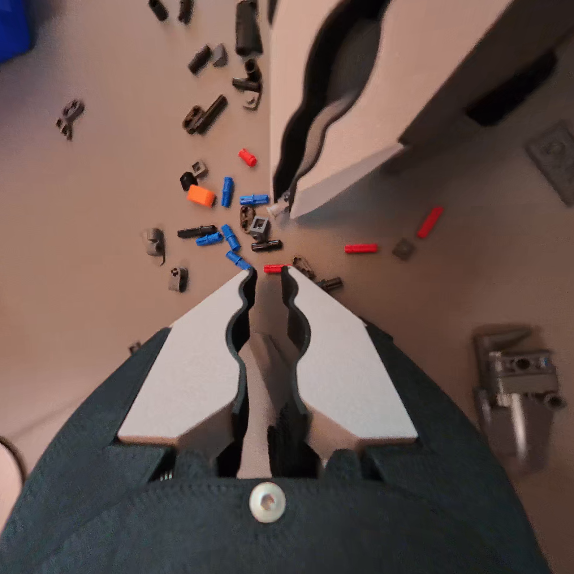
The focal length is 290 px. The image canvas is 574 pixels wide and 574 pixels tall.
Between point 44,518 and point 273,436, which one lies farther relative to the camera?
point 273,436

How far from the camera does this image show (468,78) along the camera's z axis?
79 mm

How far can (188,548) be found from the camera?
0.041 m

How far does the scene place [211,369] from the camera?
0.077 m

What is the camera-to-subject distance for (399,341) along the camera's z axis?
0.149 meters

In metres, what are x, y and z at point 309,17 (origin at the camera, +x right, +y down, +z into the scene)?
(0.006, -0.083, 0.095)

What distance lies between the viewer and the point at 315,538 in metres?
0.043

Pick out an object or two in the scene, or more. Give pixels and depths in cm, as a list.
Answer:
- grey assembly [512, 385]: 12.5 cm
- tan table [36, 291]: 19.6 cm

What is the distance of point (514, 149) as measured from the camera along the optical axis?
5.48 inches

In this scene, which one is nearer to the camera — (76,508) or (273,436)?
(76,508)

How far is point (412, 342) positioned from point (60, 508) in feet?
0.470

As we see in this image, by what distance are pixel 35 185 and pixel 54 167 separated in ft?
0.067

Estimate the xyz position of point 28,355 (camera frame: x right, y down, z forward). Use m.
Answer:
(-0.189, 0.050, 0.199)

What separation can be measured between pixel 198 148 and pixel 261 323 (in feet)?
0.354

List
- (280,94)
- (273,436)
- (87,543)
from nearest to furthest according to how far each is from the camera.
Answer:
(87,543) < (280,94) < (273,436)

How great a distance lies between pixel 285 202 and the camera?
5.76 inches

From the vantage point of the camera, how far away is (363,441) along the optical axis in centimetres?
6.2

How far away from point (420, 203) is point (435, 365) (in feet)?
0.260
